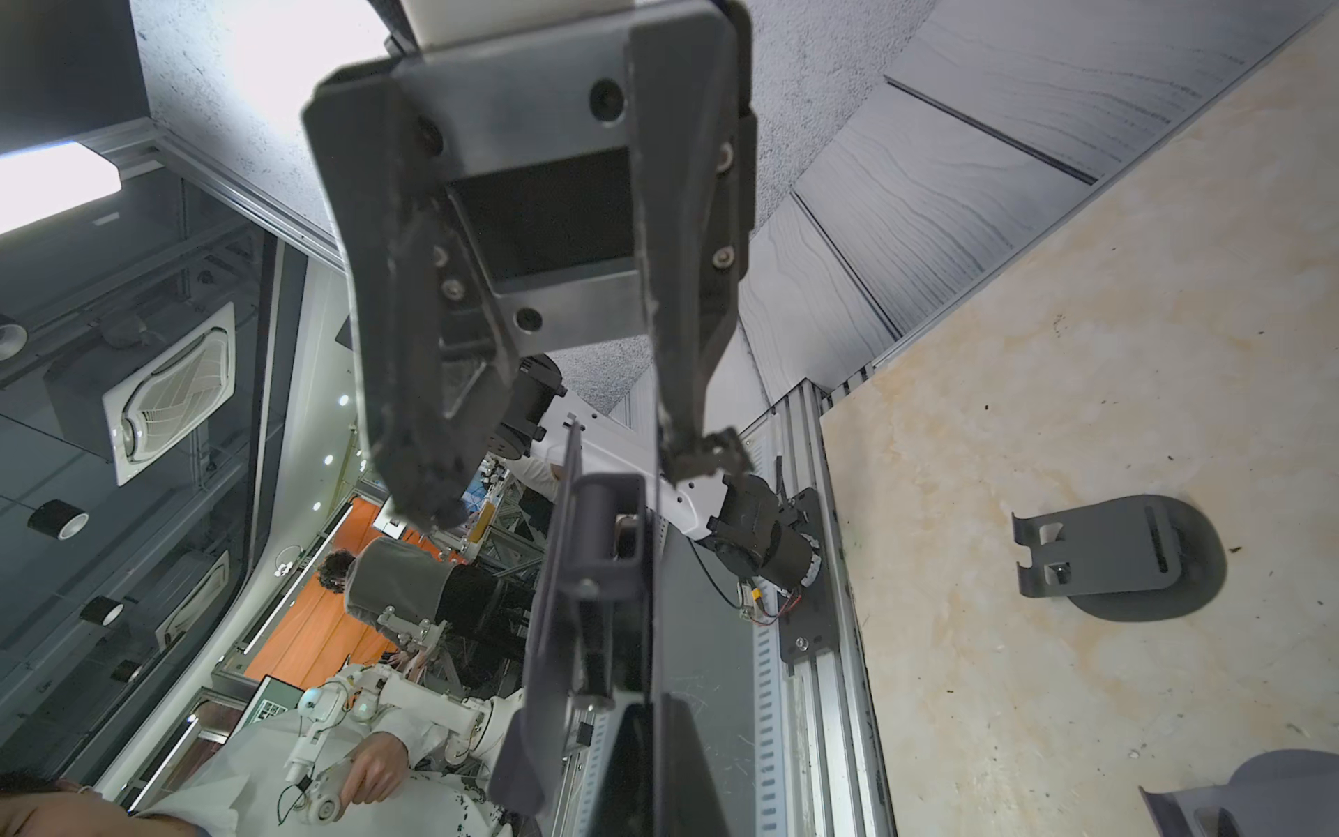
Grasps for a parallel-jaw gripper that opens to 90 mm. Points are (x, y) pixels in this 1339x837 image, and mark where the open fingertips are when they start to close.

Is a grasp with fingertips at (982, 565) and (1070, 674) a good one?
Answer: No

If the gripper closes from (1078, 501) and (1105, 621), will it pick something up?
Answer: Yes

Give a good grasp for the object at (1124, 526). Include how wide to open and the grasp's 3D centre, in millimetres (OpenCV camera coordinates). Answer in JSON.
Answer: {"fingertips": [[1088, 501], [1107, 618]], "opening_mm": 80, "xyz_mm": [299, 70, 320]}

